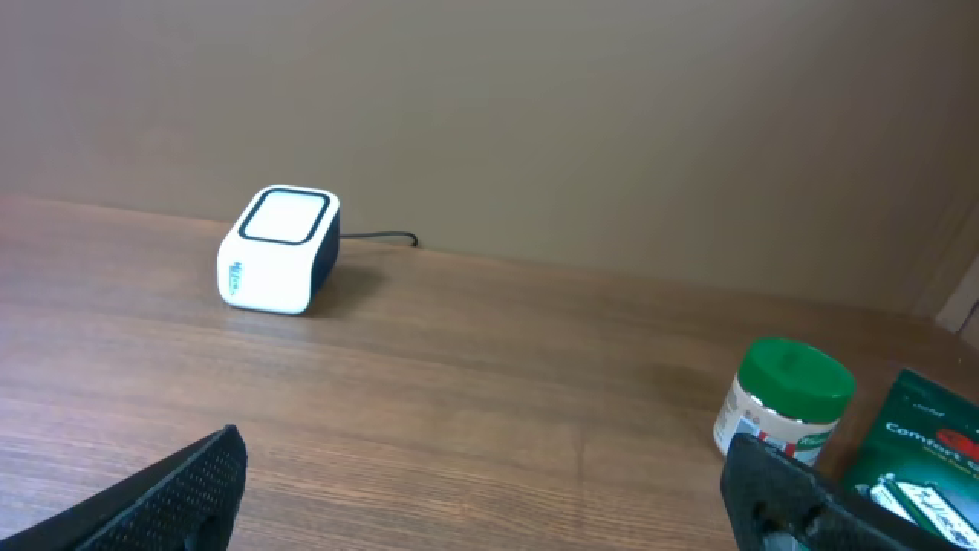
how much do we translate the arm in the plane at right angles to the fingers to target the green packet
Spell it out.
Right twenty-seven centimetres; down nineteen centimetres.

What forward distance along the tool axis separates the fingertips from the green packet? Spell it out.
Seventeen centimetres.

